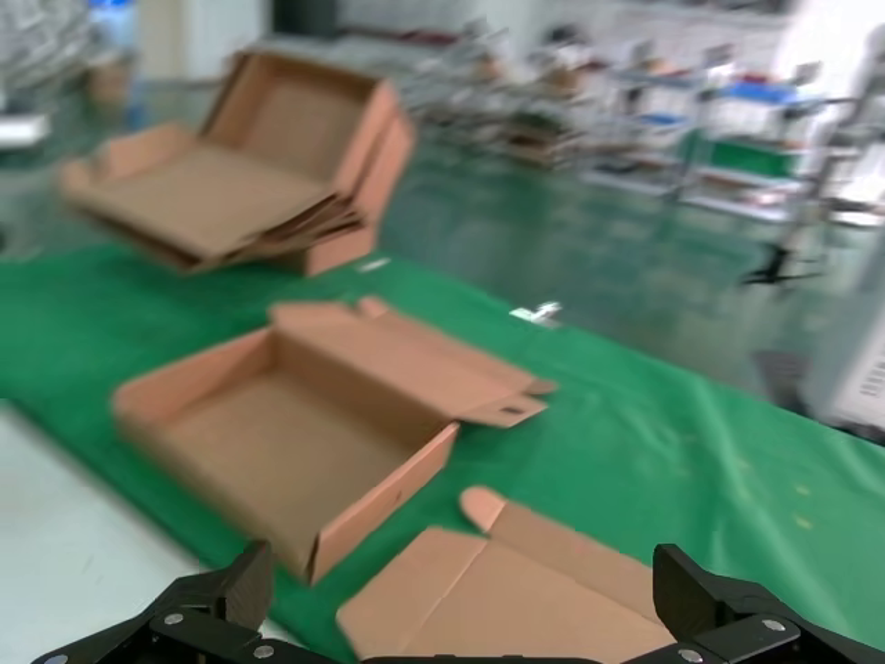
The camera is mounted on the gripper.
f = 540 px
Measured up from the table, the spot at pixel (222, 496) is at 3 cm.
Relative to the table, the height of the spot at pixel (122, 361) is 0 cm.
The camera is 36 cm above the table.
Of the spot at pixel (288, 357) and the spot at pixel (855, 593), the spot at pixel (855, 593) is lower.
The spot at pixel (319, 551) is 4 cm above the table.
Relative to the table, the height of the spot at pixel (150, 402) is 3 cm.
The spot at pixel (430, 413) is 5 cm above the table.
